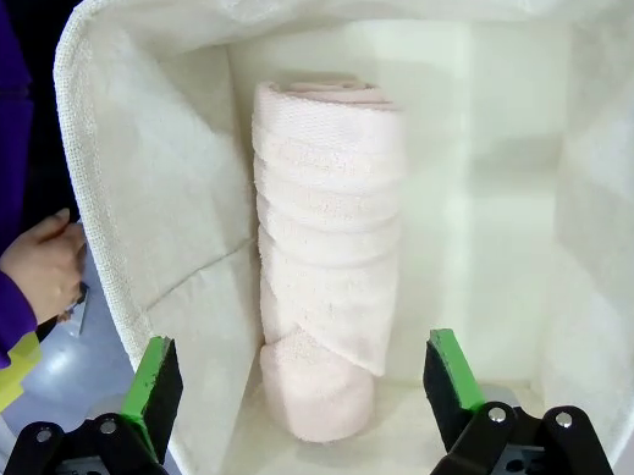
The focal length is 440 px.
the pink towel seen at x=327, y=141 width, estimated ... 2.8 inches
